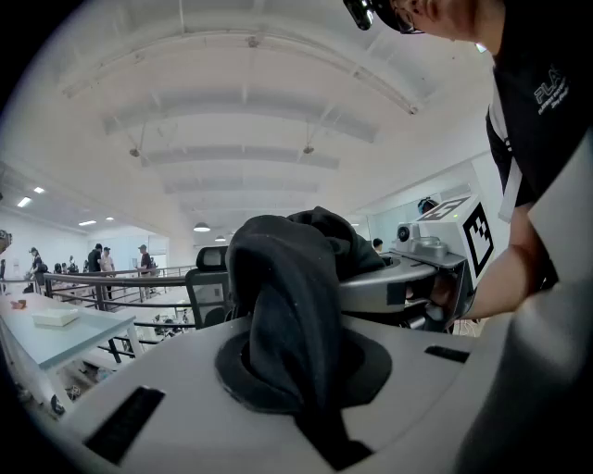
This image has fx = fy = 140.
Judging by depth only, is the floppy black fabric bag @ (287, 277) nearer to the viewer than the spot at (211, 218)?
yes
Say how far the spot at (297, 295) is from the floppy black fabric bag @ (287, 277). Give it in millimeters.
11 millimeters
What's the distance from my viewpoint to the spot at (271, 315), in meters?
0.070 meters
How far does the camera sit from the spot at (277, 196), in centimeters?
488.4 centimeters
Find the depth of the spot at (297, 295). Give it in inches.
2.7 inches
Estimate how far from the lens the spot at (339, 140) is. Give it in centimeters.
278.9 centimeters
